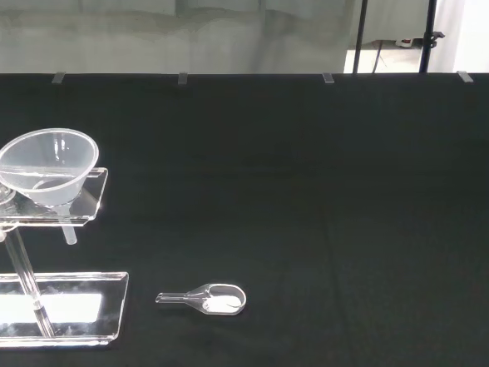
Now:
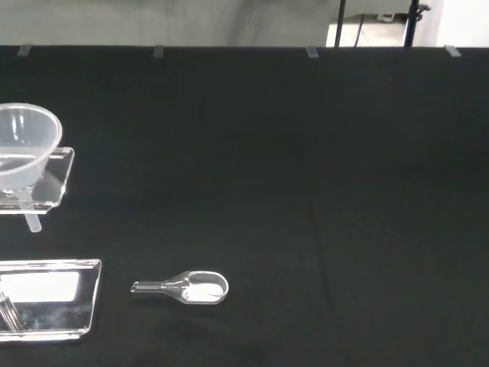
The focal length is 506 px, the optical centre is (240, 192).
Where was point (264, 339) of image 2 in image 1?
[279, 348]
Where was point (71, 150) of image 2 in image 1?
[105, 170]
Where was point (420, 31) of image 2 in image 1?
[436, 57]
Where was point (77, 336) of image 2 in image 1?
[106, 342]
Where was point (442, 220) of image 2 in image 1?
[452, 238]
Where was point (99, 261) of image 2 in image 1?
[126, 274]
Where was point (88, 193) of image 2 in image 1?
[117, 211]
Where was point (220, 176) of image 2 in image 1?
[240, 196]
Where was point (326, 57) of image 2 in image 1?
[341, 84]
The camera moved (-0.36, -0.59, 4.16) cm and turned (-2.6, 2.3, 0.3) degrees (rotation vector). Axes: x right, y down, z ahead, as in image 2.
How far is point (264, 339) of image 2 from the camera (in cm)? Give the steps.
Same point in image 1: (279, 348)
Lens distortion: small
With the camera's turn undone = (279, 348) rotated by (2.6, -2.3, -0.3) degrees = (259, 323)
Parallax in y = 323 − 339 = -16 px
Pixels from centre = 323 − 192 = 131 px
Depth = (focal length × move down − pixels from centre × move ahead) ÷ parallax = (506 × (-0.59) − 131 × 4.16) ÷ (-16) = (-298.54 − 544.96) ÷ (-16) = -843.5 ÷ (-16) = 52.7 cm
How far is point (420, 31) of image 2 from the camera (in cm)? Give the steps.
Same point in image 1: (436, 57)
Lens distortion: small
With the camera's turn undone = (436, 57) rotated by (2.6, -2.3, -0.3) degrees = (415, 33)
Parallax in x = 415 − 420 = -5 px, too small to triangulate
Estimated depth ≈ 166.9 cm
